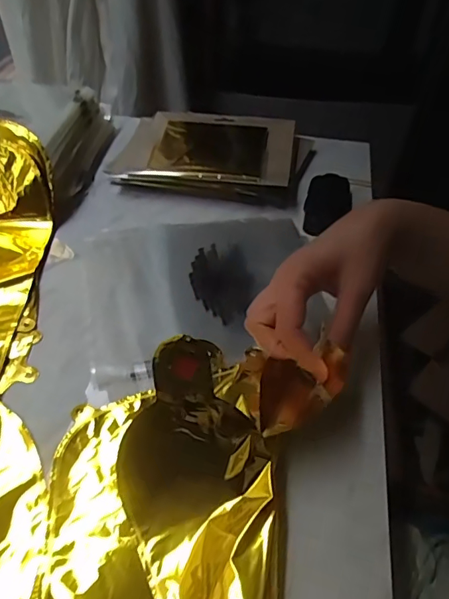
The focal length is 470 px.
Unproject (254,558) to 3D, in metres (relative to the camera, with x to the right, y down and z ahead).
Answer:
(0.018, 0.159, 0.275)

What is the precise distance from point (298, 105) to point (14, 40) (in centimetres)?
54.9

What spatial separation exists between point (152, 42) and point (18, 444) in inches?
32.07

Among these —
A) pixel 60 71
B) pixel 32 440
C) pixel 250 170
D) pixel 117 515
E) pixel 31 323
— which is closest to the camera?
pixel 117 515

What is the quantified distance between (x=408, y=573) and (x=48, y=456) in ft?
1.217

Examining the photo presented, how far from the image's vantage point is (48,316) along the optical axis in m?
0.439

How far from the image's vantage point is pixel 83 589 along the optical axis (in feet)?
0.904

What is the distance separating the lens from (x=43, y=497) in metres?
0.318

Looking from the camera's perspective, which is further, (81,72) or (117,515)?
(81,72)

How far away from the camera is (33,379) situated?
15.27 inches

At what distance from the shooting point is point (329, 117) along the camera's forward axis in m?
1.053

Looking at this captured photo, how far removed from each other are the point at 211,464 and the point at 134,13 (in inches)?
32.72

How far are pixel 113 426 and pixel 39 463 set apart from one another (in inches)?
2.34

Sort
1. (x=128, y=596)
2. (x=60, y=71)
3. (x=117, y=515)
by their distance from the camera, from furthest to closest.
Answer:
(x=60, y=71), (x=117, y=515), (x=128, y=596)

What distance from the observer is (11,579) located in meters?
0.279

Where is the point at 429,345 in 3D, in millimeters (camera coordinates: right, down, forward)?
(402, 93, 915)

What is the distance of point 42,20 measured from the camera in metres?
0.801

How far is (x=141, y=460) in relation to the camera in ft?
1.002

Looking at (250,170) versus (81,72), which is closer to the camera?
(250,170)

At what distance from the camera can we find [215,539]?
0.285 meters

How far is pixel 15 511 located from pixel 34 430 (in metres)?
0.063

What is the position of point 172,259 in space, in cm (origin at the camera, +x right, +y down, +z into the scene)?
(-5.5, -4.1, 49.8)
